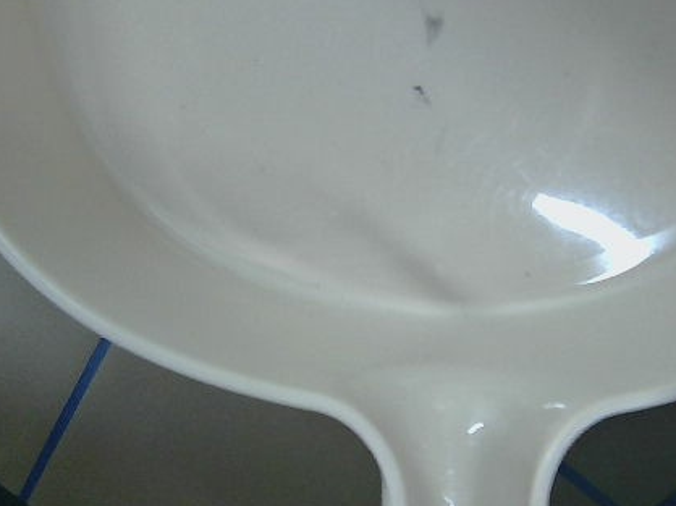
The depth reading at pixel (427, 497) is 5.3 inches.
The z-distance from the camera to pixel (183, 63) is 7.8 inches.
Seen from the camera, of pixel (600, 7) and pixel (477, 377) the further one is pixel (600, 7).
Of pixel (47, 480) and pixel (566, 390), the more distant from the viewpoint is pixel (47, 480).
